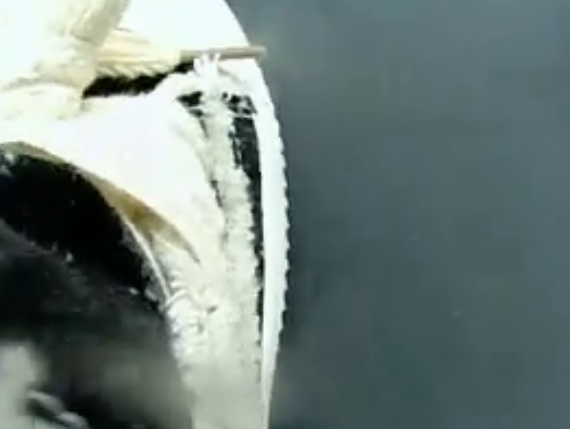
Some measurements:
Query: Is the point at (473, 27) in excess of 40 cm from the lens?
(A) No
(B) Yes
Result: A
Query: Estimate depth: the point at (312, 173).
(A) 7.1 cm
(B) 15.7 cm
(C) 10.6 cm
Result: B
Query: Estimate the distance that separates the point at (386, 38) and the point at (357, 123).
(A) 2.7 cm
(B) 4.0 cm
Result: B
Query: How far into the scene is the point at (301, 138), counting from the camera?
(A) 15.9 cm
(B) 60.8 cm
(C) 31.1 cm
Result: A
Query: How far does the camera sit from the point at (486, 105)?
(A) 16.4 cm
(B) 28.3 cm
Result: A
